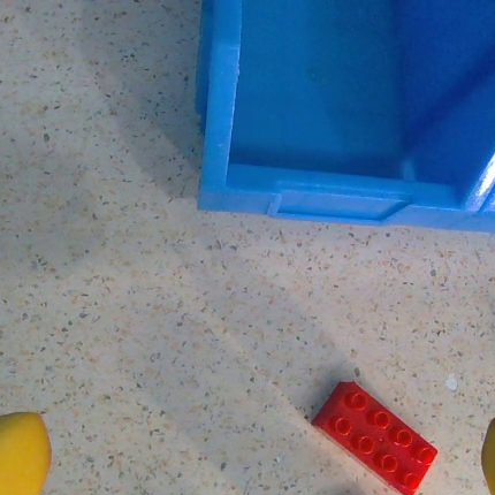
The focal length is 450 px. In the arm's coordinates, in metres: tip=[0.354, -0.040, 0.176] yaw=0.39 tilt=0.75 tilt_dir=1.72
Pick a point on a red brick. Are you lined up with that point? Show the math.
Red brick: at (375, 438)
Where the gripper would land if lowered straight down: (202, 410)
Error right in the image ~ 0.093 m
Error up in the image ~ -0.014 m
Image right, in the arm's axes = (cos(yaw), sin(yaw)) = (cos(0.39), sin(0.39)) = (0.925, 0.380)
Image up, in the arm's axes = (-sin(yaw), cos(yaw)) = (-0.380, 0.925)
Move = error right * image right + error up * image up = 0.093 * (0.925, 0.380) + (-0.014) * (-0.380, 0.925) = (0.091, 0.022) m
Target = tip + move = (0.354, -0.040) + (0.091, 0.022) = (0.445, -0.018) m
Length of the move = sqrt(0.091**2 + 0.022**2) = 0.094 m
Lined up (within 0.02 m)? 0.094 >= 0.02, so no
